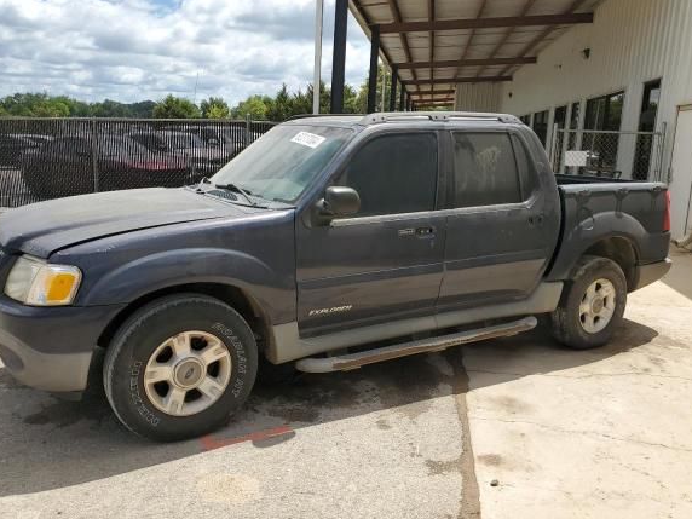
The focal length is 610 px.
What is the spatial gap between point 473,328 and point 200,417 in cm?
218

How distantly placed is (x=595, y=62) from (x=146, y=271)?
14.8 meters

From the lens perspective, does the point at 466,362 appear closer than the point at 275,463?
No

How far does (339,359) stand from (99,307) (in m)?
1.46

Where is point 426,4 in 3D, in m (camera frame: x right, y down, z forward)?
(1.94, -6.17, 14.70)

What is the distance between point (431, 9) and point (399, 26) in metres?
1.29

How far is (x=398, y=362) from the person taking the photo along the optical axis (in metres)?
4.78

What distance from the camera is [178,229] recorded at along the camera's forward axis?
131 inches

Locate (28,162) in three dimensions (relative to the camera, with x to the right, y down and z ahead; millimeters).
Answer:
(-7058, -2151, 13503)

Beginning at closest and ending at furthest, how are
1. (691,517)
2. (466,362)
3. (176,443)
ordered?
(691,517) < (176,443) < (466,362)

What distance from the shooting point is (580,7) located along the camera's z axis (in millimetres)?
15341

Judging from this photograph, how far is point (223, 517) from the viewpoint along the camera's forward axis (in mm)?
2821

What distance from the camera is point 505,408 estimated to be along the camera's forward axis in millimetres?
4004

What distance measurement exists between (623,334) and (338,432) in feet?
10.6

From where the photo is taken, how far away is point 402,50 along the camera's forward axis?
70.7 feet

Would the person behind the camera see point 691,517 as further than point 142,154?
No

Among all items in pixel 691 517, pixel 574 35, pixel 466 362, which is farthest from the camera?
pixel 574 35

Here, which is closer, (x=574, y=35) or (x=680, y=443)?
(x=680, y=443)

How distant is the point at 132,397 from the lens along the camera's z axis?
128 inches

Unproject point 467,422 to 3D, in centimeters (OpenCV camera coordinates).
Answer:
(75, 101, 379)

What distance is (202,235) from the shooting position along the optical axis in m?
3.35

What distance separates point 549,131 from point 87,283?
755 inches

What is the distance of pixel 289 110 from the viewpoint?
57.3 meters
